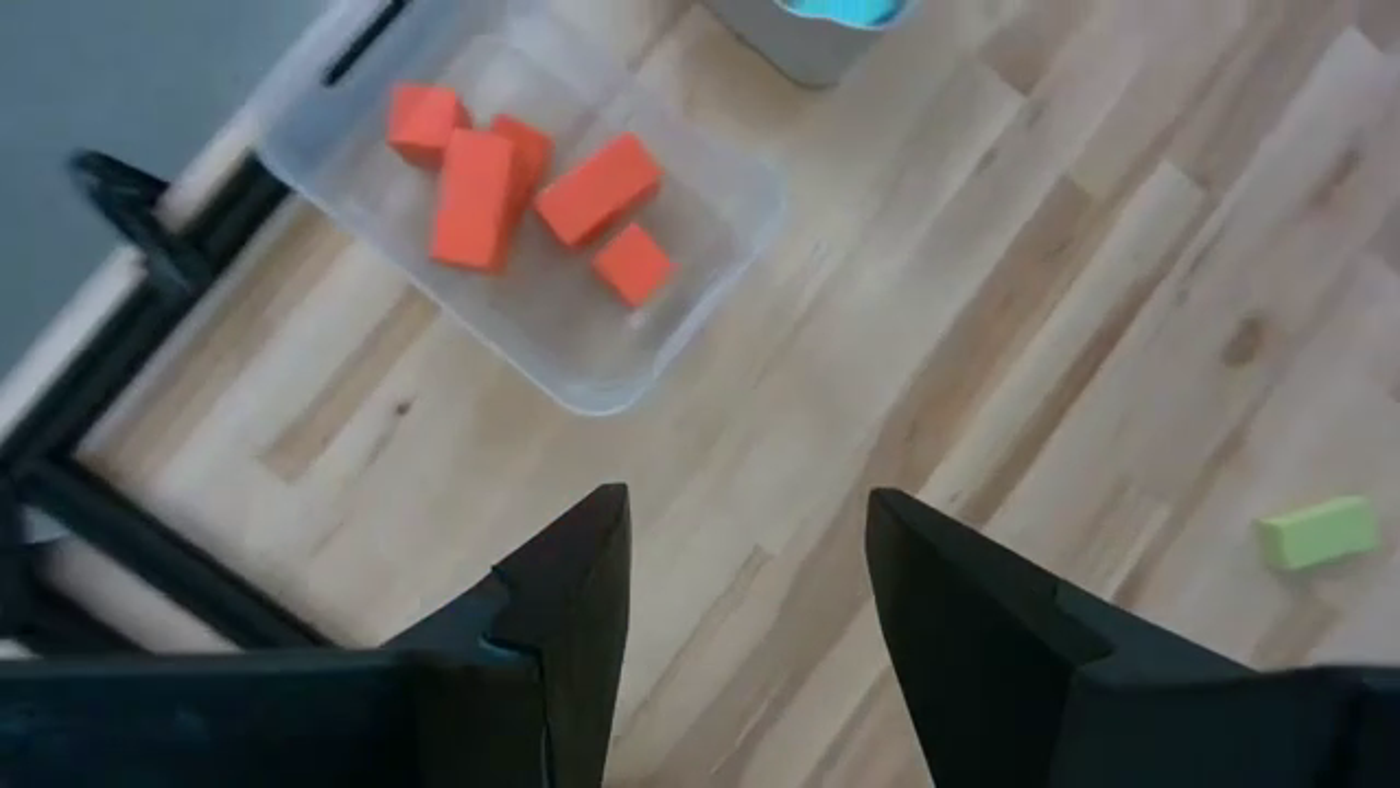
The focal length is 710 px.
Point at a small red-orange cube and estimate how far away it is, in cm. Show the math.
Pixel: (635, 265)
Edges: (609, 241), (657, 289)
Apparent size = √((657 - 609)² + (289 - 241)²) = 68 px
Physical size ≈ 3.3 cm
Distance = focal length · physical size / apparent size = 710 · 3.3 / 68 = 34.5 cm
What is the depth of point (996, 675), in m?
0.069
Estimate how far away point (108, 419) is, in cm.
34.8
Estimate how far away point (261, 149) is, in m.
0.319
